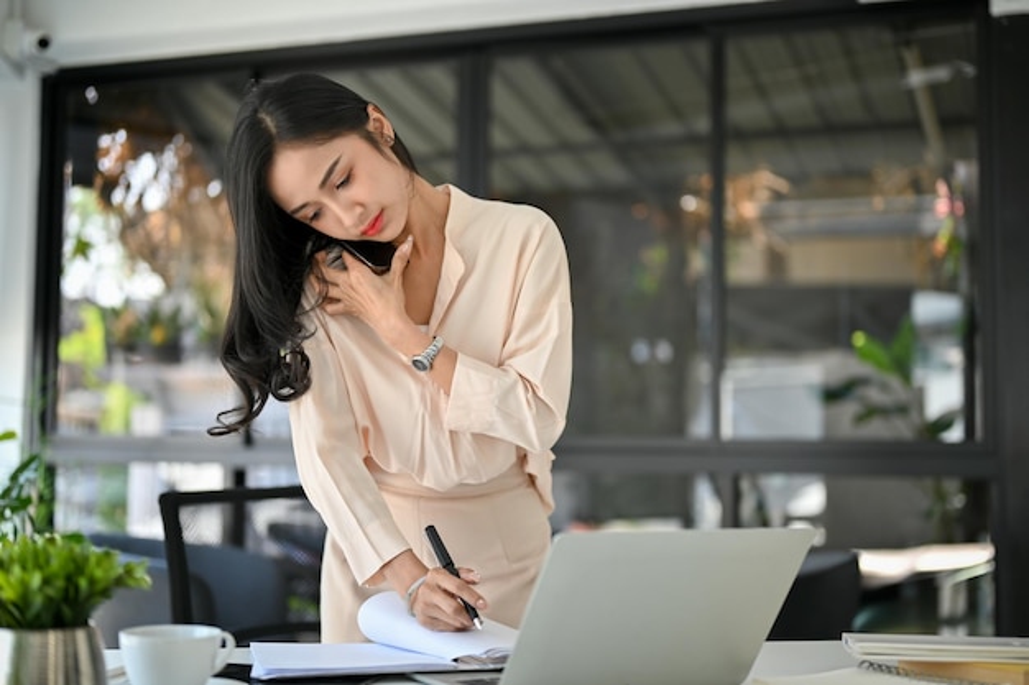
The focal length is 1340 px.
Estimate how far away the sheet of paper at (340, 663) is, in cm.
148.2
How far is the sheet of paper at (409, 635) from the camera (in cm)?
159.4
